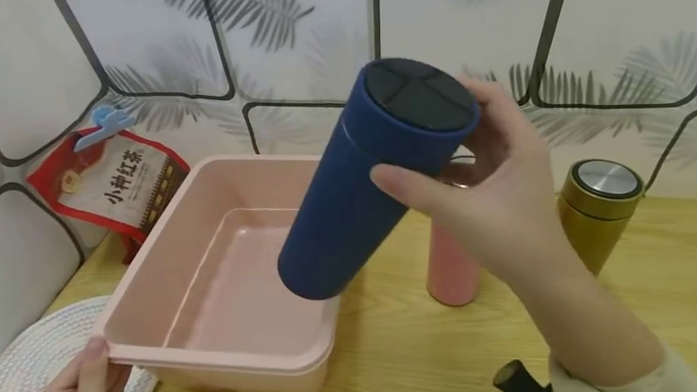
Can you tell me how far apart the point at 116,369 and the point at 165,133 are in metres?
0.385

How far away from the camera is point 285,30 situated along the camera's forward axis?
490 millimetres

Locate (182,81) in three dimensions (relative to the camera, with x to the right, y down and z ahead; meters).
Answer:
(-0.230, -0.176, 0.578)

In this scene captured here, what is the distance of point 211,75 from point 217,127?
0.340ft

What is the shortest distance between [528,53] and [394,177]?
37.6 centimetres

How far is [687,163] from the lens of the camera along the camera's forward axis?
58.8 cm

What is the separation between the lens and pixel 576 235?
43.5 cm

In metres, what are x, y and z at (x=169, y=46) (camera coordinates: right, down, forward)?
(-0.233, -0.215, 0.536)

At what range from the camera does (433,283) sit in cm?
53.4

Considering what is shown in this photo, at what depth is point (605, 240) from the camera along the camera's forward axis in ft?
1.399

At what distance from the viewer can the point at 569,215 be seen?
428mm

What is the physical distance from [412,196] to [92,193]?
0.489 metres

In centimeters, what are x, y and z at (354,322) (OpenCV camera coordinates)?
(0.8, 16.2, 52.7)

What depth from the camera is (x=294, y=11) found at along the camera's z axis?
18.51 inches

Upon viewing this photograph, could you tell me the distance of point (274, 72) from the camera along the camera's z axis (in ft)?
1.757

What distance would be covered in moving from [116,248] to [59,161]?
7.32 inches

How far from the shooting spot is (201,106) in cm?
61.1
